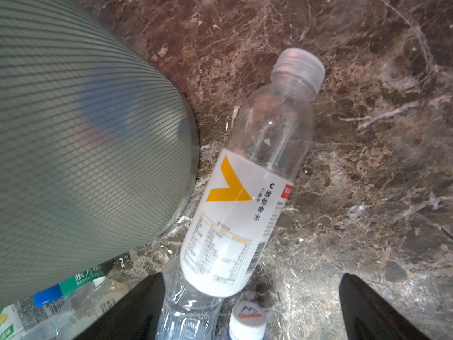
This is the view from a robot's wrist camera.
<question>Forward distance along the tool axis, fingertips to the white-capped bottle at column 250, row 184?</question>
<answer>approximately 5.4cm</answer>
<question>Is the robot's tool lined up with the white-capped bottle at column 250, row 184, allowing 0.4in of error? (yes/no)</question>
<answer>no</answer>
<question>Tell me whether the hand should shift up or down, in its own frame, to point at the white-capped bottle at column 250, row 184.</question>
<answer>up</answer>
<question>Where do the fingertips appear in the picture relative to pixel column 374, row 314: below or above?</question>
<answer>above</answer>
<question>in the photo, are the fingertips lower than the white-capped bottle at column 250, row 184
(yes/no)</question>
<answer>yes</answer>
